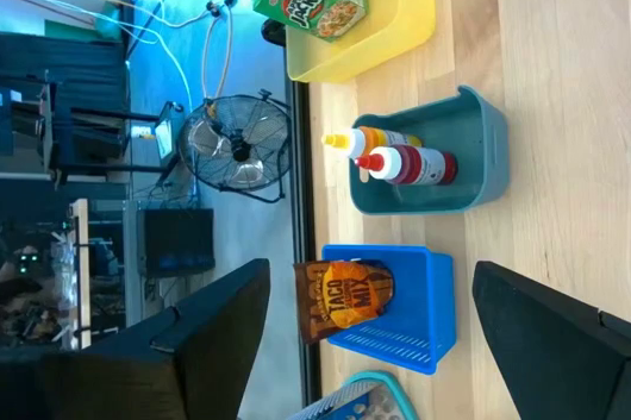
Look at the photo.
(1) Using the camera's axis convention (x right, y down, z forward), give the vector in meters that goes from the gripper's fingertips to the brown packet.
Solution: (-0.001, 0.070, 0.296)
